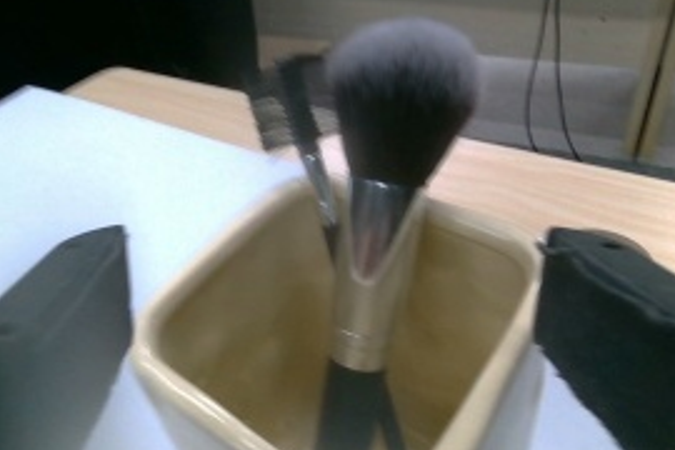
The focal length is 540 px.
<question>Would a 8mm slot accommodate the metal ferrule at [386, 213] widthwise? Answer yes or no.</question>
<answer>no</answer>
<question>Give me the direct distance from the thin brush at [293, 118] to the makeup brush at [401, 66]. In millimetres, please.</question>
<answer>43mm</answer>
